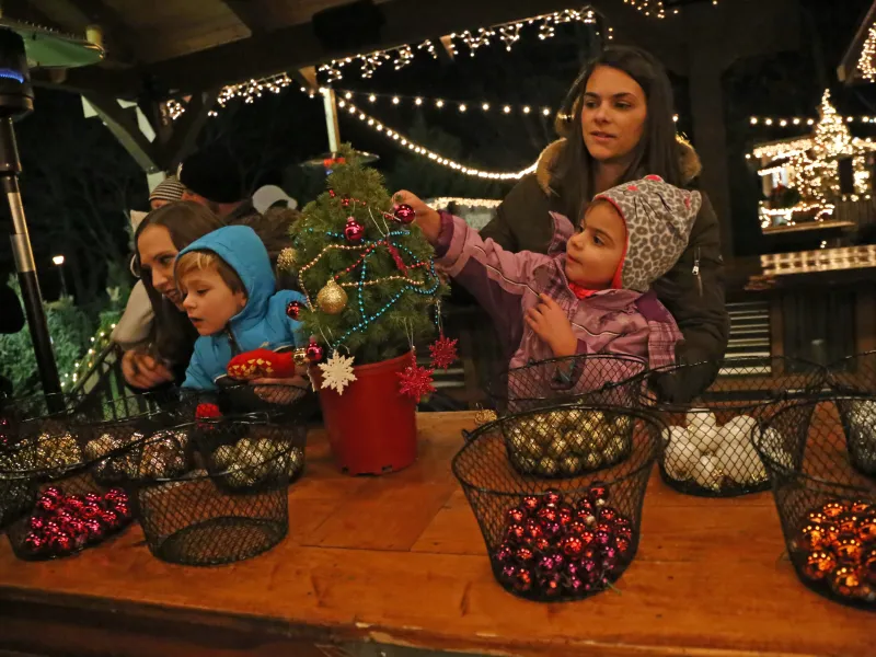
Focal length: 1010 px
Question: Is the basket of silver ornaments at (x=726, y=421) more than 0.6 metres wide, edge to edge? Reply YES or NO.
Answer: NO

Question: How much is the width of the wire mesh basket at (x=557, y=514) in meters? Tell me briefly.
Answer: 0.26 metres wide.

Question: Across, is the red flower pot bigger than 0.4 metres? Reply YES or NO.
Answer: NO

Question: Quick check: width of the young girl in pink jacket in meters? Tell me briefly.
Answer: I'd say 0.34 metres.

Question: Can you estimate how wide the woman with dark hair at (x=609, y=158) actually is in meters? Tell me briefly.
Answer: Around 0.43 metres, I'd say.

